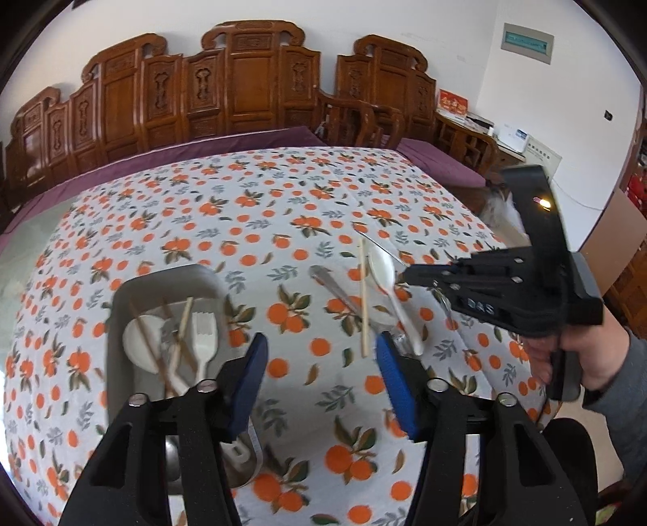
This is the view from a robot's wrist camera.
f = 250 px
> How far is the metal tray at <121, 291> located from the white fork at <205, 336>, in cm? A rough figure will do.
11 centimeters.
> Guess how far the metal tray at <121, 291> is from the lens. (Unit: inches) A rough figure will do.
8 inches.
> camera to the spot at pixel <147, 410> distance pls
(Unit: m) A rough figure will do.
0.06 meters.
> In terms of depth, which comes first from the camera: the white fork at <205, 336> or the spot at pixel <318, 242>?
The white fork at <205, 336>.
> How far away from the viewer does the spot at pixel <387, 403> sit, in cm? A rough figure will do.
21 centimeters.
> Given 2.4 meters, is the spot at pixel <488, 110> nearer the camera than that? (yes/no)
Yes.
